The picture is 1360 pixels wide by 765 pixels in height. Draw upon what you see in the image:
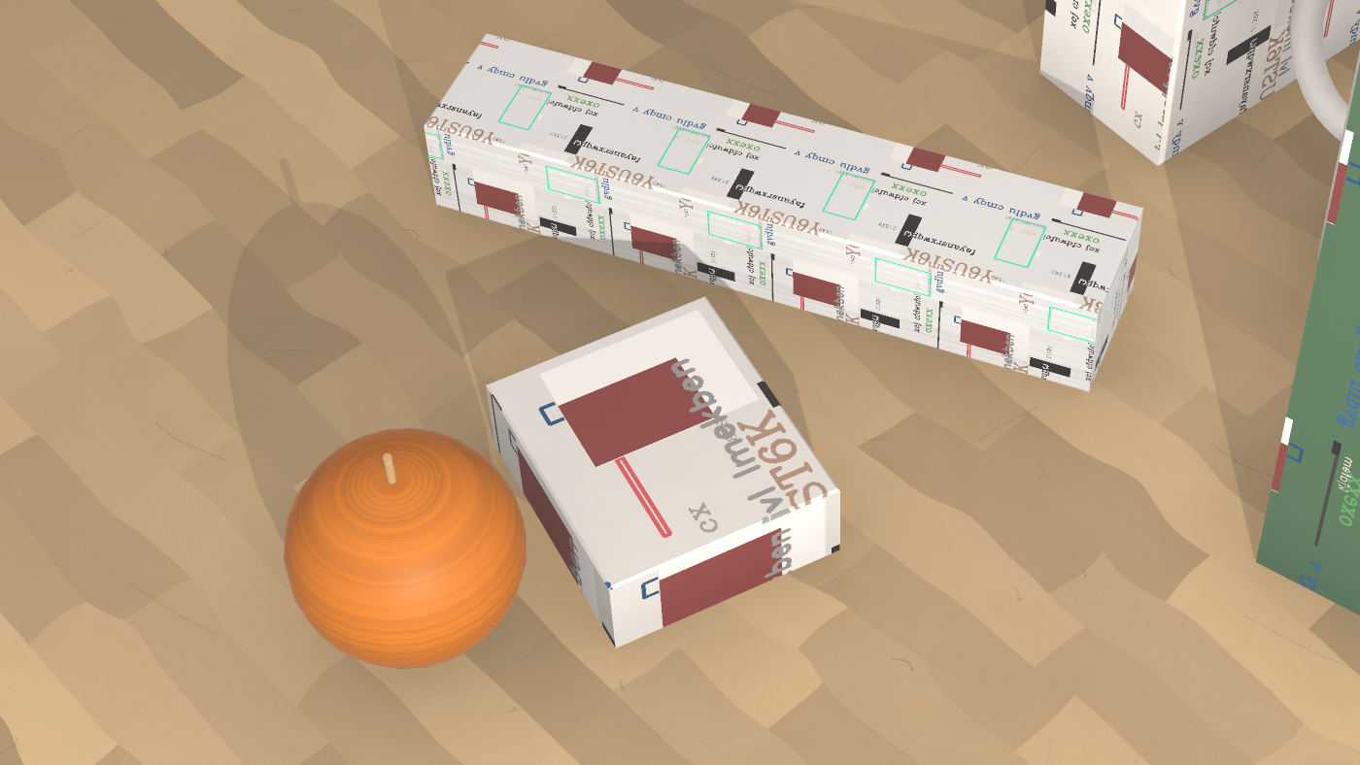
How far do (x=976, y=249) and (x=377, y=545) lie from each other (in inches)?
8.13

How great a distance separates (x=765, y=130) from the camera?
0.837 metres

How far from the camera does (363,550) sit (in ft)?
2.350

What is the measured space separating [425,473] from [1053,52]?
0.283m

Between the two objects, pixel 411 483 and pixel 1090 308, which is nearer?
pixel 411 483

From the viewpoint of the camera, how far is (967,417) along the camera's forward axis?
809 mm

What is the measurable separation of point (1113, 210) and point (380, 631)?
25.7cm

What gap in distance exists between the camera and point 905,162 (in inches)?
32.50

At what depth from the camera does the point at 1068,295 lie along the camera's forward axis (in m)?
0.788

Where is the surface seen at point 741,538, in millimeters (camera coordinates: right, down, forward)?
(17, 43, 750)

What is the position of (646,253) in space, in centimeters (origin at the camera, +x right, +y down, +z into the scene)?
(-1.1, -4.1, 84.8)

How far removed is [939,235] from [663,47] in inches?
6.14

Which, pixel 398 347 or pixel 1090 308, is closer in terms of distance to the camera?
pixel 1090 308

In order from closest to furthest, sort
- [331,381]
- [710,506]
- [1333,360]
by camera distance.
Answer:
1. [1333,360]
2. [710,506]
3. [331,381]

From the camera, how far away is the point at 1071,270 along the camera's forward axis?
2.607 ft

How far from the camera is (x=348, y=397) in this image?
0.824 meters

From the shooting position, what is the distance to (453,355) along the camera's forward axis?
32.79 inches
